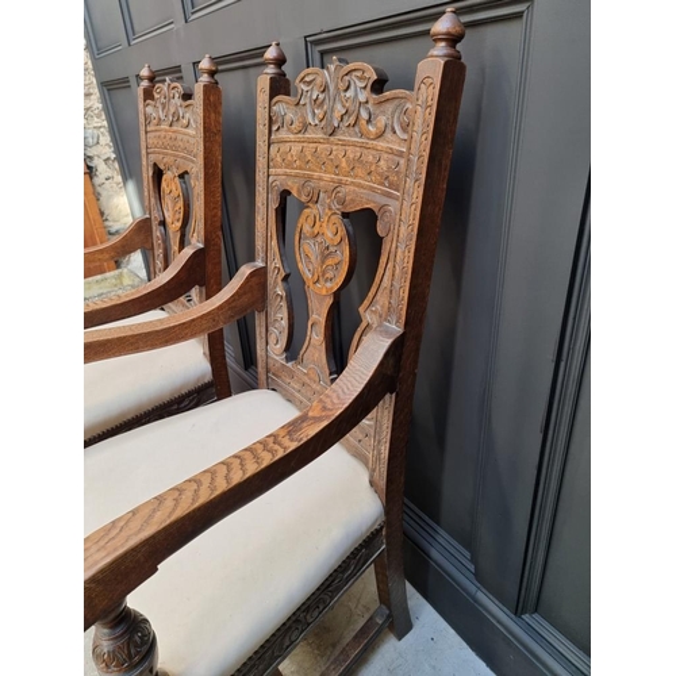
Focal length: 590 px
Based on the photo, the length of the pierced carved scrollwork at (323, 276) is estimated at 0.300 m.
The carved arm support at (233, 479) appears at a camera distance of 0.648 m.
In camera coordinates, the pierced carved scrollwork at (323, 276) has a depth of 0.906 m.
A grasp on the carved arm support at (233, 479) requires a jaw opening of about 0.053 m.
